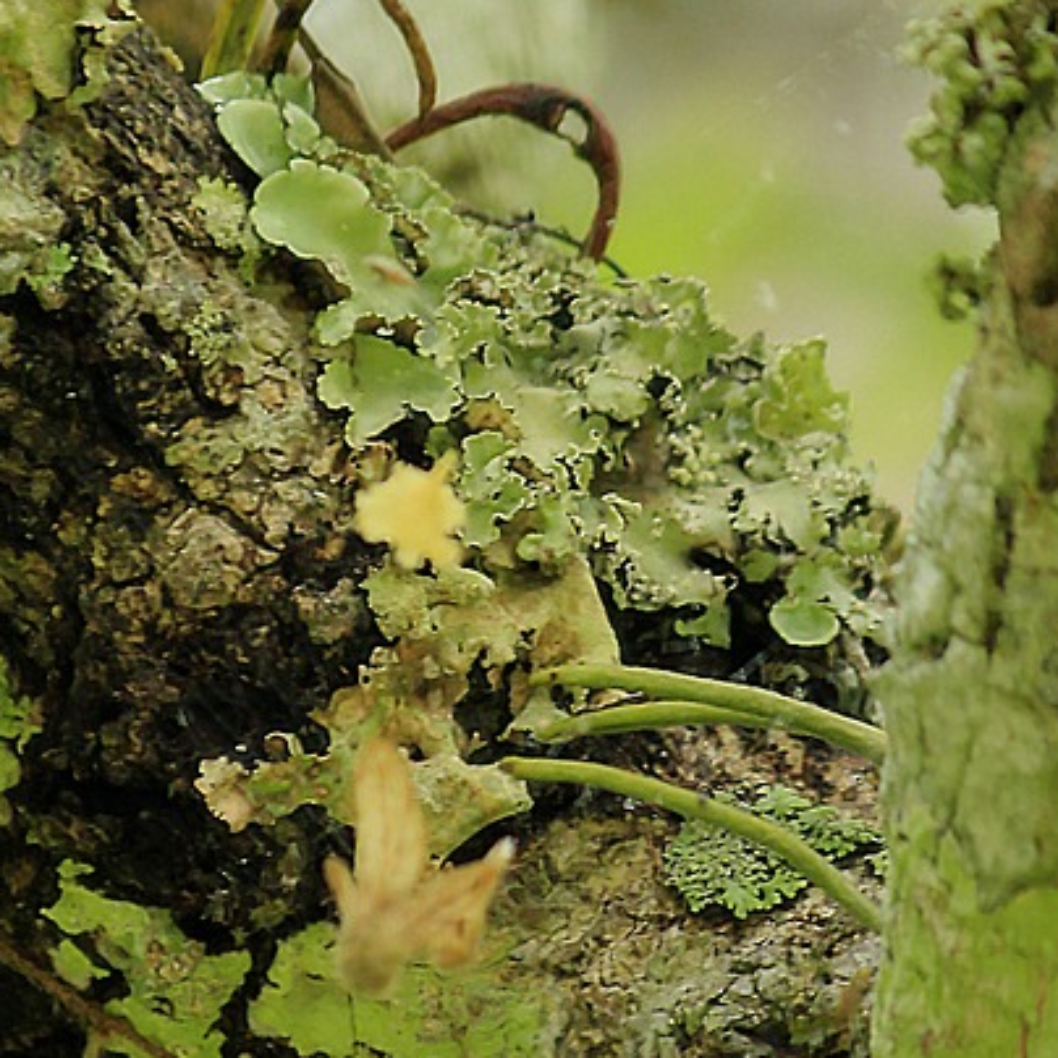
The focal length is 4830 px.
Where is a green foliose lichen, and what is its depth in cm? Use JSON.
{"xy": [574, 401], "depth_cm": 43.0}
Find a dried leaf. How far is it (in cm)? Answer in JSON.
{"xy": [401, 881], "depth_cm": 37.1}
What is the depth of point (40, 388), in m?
0.394
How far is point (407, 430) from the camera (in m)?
0.412
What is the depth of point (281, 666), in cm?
39.7
